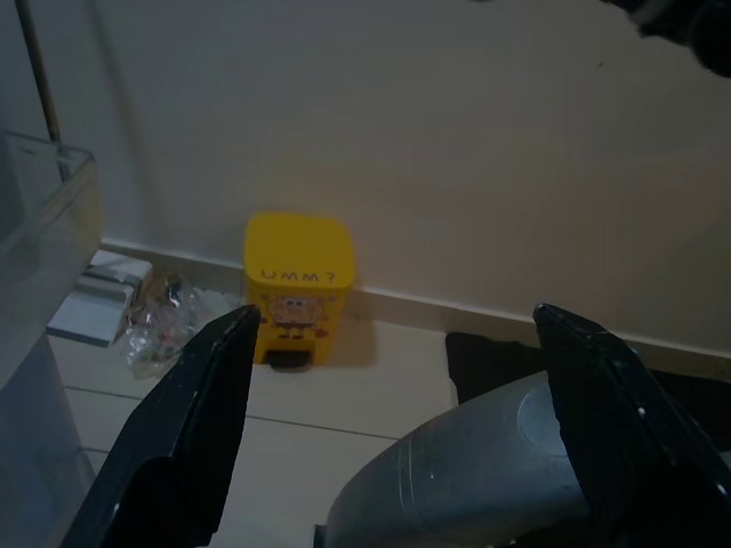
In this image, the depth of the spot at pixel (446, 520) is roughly 296 millimeters.
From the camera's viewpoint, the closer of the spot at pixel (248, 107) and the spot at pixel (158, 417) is the spot at pixel (158, 417).
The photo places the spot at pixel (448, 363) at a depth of 1161 millimeters.
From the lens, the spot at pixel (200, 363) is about 81 millimeters away.
